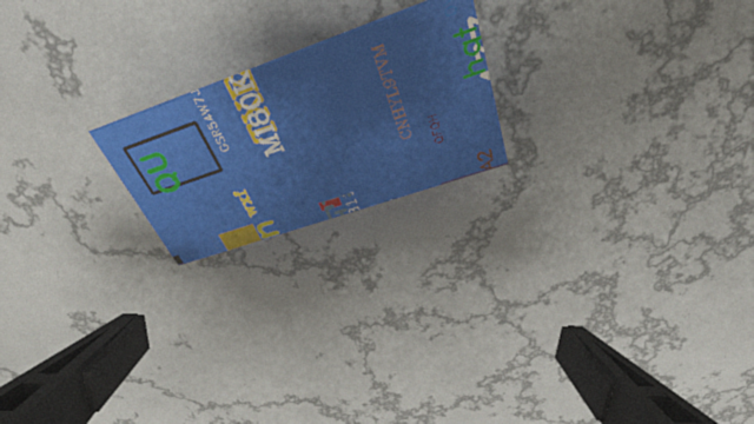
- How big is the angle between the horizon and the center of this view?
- About 64 deg
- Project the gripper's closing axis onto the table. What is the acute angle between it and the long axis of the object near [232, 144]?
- About 22 deg
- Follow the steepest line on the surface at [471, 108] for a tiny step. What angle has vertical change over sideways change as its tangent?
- About 0 deg
